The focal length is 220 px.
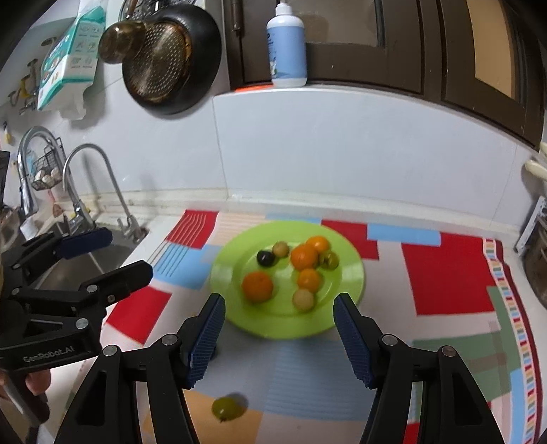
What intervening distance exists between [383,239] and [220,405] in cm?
35.2

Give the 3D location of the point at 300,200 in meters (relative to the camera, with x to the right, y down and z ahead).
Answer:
(0.049, -0.039, 0.398)

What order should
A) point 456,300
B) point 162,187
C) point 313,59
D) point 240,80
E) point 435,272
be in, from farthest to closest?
point 162,187 > point 240,80 > point 313,59 > point 435,272 > point 456,300

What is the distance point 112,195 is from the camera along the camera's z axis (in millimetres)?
523

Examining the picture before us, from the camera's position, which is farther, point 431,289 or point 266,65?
point 266,65

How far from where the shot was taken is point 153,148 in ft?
1.327

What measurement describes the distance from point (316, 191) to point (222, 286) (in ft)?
0.750

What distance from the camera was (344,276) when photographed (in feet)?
0.932

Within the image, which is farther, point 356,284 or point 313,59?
point 313,59

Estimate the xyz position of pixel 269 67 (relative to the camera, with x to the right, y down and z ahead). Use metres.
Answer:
(-0.010, -0.284, 0.326)

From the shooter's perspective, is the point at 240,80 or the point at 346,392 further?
the point at 240,80

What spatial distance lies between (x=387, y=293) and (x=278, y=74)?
368 mm

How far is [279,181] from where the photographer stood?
390 millimetres

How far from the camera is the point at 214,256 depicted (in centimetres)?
35.5

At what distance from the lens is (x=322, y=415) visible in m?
0.150

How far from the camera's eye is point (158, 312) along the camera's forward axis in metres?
0.266

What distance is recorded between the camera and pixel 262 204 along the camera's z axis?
1.344ft

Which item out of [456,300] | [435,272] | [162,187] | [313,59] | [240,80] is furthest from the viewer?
[162,187]

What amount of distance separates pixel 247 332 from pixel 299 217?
0.748 feet

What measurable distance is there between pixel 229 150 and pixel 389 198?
0.302 metres

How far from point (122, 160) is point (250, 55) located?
0.388 meters

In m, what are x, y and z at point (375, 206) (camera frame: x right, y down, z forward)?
(0.184, -0.031, 0.362)

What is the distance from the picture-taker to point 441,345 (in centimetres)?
18.2
